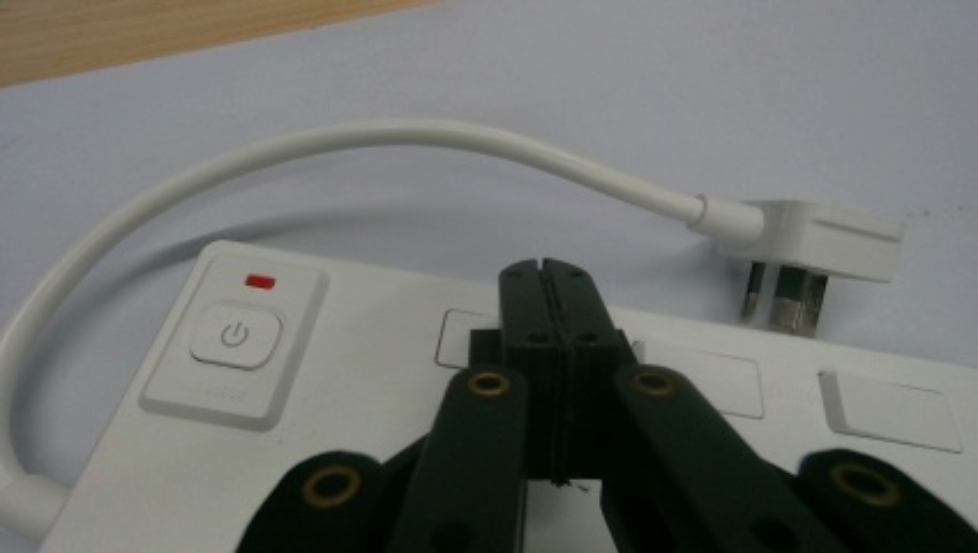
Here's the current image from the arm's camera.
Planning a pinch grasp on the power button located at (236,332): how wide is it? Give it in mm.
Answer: 18 millimetres
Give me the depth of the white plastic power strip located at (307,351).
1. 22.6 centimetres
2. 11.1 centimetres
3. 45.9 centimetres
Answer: 2
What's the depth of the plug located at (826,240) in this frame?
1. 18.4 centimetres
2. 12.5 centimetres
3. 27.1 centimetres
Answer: 2
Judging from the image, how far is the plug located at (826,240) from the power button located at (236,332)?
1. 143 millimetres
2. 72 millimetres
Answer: 1
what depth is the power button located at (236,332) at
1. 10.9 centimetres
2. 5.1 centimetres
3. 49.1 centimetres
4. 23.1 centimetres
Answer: 1
